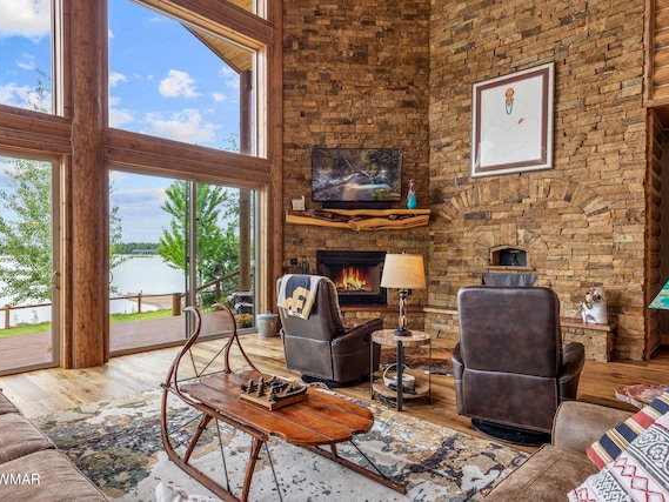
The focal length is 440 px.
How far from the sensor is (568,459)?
1.66 meters

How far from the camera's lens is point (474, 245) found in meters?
6.37

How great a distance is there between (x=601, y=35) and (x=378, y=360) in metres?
4.67

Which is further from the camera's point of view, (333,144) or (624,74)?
(333,144)

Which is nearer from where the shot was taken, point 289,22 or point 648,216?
point 648,216

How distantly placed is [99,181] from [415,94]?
468cm

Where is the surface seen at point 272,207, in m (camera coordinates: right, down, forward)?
(-0.95, -0.66, 6.62)

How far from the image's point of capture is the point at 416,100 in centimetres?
682

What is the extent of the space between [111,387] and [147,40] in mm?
4278

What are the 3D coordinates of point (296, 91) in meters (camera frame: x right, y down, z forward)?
(-0.58, -2.45, 6.68)

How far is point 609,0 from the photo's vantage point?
5.25m

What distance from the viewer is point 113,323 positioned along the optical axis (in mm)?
5096

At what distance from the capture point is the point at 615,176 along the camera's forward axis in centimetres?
525

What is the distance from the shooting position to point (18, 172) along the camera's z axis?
14.2ft

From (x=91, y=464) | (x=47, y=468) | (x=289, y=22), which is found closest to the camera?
(x=47, y=468)

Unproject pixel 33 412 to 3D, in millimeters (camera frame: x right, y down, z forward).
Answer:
(-2309, 1235, 3280)

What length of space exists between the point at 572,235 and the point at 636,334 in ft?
4.35

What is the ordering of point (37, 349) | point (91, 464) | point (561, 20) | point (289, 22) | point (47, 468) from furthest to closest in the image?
point (289, 22) → point (561, 20) → point (37, 349) → point (91, 464) → point (47, 468)

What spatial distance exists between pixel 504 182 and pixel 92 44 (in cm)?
533

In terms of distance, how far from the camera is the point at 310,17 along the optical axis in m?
6.69

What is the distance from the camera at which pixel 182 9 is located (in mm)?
5593

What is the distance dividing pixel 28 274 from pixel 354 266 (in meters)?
4.24
